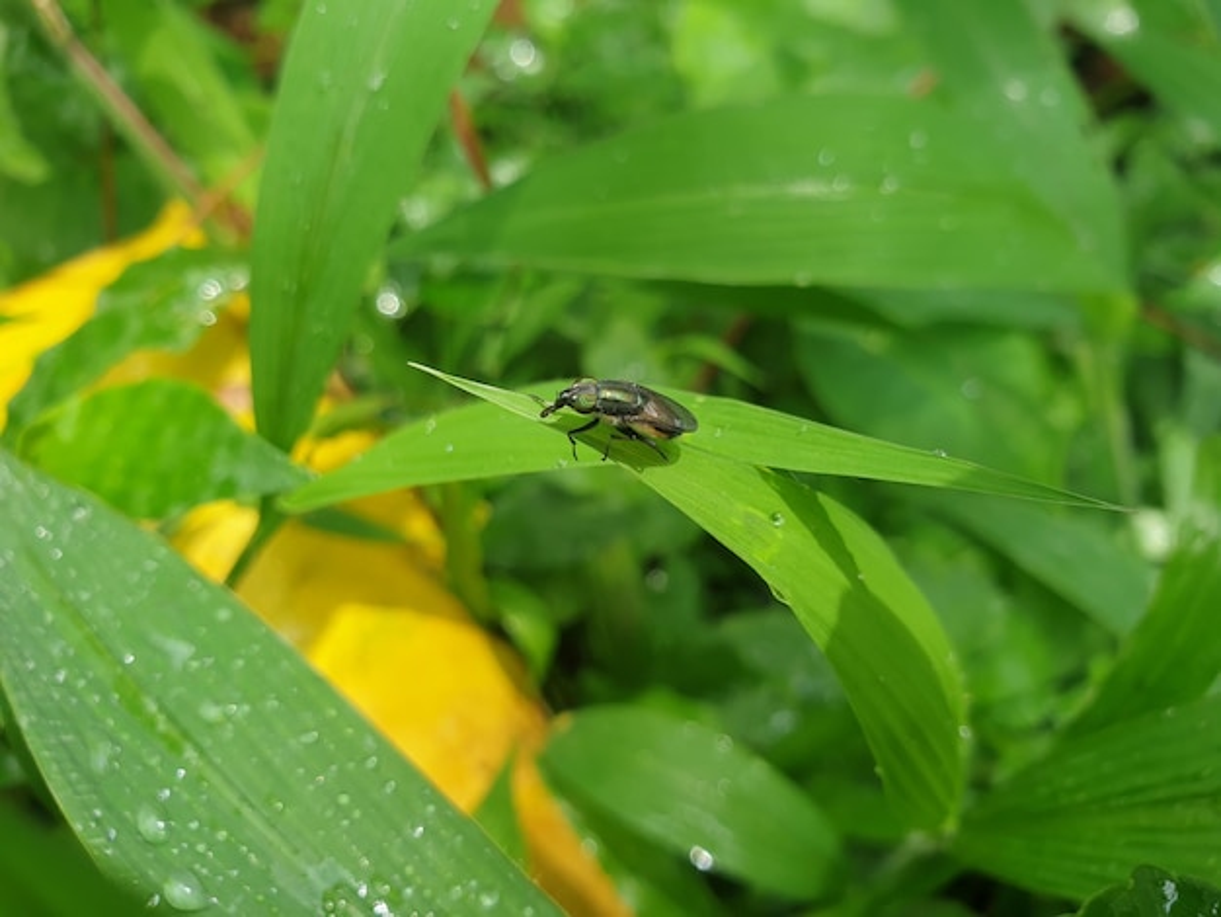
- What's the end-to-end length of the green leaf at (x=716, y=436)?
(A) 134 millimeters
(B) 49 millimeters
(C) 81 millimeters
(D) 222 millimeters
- B
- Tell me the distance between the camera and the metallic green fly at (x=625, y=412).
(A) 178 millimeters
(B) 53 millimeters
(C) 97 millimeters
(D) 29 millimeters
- C
